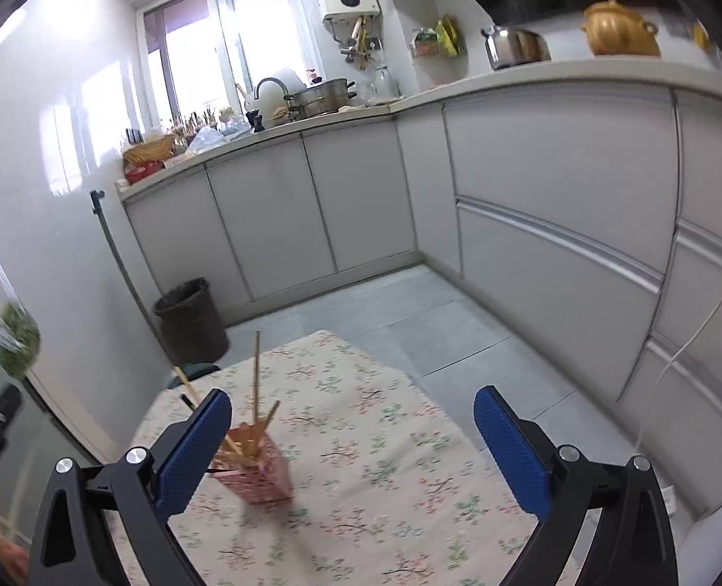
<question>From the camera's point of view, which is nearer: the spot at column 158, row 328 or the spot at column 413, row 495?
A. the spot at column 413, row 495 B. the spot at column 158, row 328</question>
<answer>A</answer>
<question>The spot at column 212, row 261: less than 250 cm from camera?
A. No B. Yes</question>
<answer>B</answer>
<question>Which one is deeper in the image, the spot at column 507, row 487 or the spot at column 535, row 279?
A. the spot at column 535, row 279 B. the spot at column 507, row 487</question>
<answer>A</answer>
